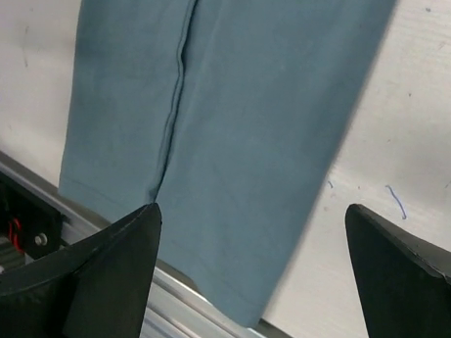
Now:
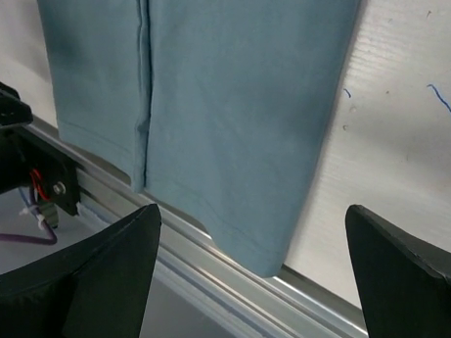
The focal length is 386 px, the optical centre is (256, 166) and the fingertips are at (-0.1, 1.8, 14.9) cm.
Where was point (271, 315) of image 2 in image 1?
out of view
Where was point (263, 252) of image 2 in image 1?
[248, 304]
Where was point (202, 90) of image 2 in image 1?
[214, 169]
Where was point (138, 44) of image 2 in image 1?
[165, 126]
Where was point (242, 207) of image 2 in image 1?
[234, 265]
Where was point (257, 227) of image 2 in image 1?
[246, 283]
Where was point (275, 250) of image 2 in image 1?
[259, 303]
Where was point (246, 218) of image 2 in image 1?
[236, 275]
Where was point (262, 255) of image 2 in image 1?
[246, 307]
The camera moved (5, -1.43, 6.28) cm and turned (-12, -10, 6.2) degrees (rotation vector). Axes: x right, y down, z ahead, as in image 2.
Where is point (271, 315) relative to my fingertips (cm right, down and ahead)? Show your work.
In image 1: out of view, so can't triangulate
Estimated depth ≈ 28.2 cm
Right of the camera = (x - centre x) * depth / focal length = (271 - 256) * 28.2 / 386 = 1.1 cm
Down from the camera = (y - centre y) * depth / focal length = (315 - 166) * 28.2 / 386 = 10.9 cm
From the fingertips = (right, down, depth) - fingertips = (1.1, 10.9, 28.2) - (-0.1, 1.8, 14.9) = (1.2, 9.1, 13.3) cm
Is that point where the fingertips would close? no
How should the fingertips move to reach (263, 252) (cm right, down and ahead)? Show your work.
In image 1: (248, 304)
Lens distortion: small
Corrected for the turn = (248, 304) rotated by (12, 10, -6.2) degrees = (325, 216)
Parallax in x = 325 - 263 = 62 px
Pixels from centre = 325 - 256 = 69 px
Depth = (focal length * move right - pixels from centre * move ahead) / parallax = (386 * 5 - 69 * 6.28) / 62 = (1930 - 433.32) / 62 = 1496.68 / 62 = 24.1 cm
Right of the camera = (x - centre x) * depth / focal length = (263 - 256) * 24.1 / 386 = 0.4 cm
Down from the camera = (y - centre y) * depth / focal length = (252 - 166) * 24.1 / 386 = 5.4 cm
From the fingertips = (right, down, depth) - fingertips = (0.4, 5.4, 24.1) - (-0.1, 1.8, 14.9) = (0.5, 3.6, 9.2) cm
Is that point where the fingertips would close? no
